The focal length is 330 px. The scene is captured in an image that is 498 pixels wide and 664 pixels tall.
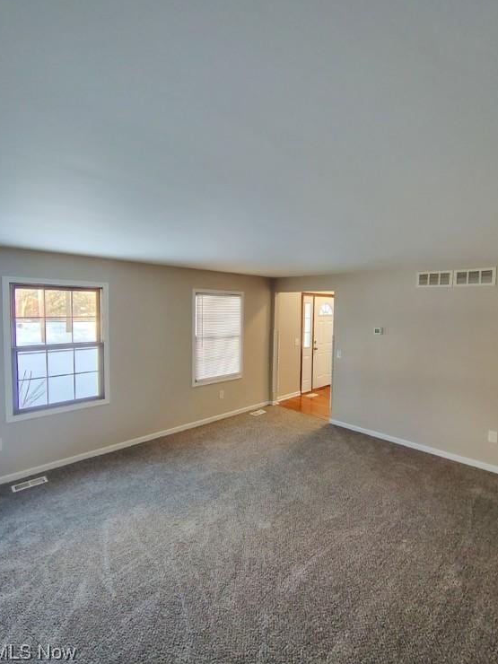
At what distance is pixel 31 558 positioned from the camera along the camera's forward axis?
8.13 feet

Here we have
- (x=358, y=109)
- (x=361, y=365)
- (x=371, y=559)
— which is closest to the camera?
(x=358, y=109)

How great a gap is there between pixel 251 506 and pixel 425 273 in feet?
11.7

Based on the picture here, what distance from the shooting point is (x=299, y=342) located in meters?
7.05

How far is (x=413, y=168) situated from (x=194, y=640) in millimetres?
2679

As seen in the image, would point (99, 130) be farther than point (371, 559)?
No

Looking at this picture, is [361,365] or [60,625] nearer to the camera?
[60,625]

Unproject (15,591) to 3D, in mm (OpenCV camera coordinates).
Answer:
(-1539, 1711, 2181)

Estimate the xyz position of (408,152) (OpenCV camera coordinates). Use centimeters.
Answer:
(59, -67, 122)

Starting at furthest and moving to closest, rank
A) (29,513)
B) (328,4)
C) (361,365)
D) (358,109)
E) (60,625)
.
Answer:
(361,365), (29,513), (60,625), (358,109), (328,4)

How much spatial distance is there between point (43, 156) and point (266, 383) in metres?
5.55

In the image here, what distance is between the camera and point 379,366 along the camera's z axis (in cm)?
487

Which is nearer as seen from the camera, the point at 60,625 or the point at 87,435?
the point at 60,625

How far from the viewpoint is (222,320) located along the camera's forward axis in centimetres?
552

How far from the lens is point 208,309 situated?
526 centimetres

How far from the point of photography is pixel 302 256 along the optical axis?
3565 mm

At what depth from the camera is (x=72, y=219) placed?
2.19 m

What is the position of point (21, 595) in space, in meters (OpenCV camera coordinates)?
(-1.48, 1.71, 2.15)

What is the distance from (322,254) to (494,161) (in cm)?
216

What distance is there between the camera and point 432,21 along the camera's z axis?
2.13 feet

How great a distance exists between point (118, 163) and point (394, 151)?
1.07 meters

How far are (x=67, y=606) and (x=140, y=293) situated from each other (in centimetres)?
325

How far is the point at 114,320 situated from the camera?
418cm
